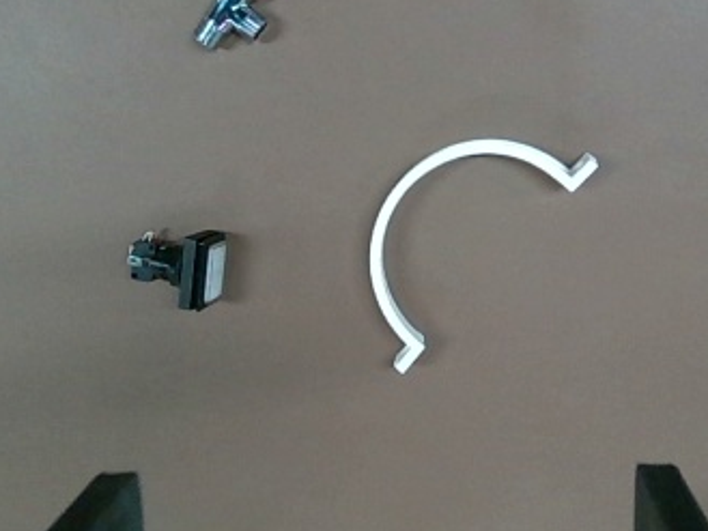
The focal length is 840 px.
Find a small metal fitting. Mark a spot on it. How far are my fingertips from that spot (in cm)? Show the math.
Where the fingertips would meet: at (393, 485), depth ≈ 16.4 cm
Small metal fitting: at (231, 16), depth ≈ 55.1 cm
Forward = object depth - fingertip depth = 55.1 - 16.4 = 38.7 cm
Right of the fingertips ≈ -13.1 cm
Down from the fingertips ≈ -16.5 cm
Distance = √(forward² + right² + down²) = √(38.7² + (-13.1)² + (-16.5)²) = 44.1 cm
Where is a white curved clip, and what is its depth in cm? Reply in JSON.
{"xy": [571, 177], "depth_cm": 56.5}
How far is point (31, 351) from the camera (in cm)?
59.2
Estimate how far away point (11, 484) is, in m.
0.603
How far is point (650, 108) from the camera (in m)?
0.574
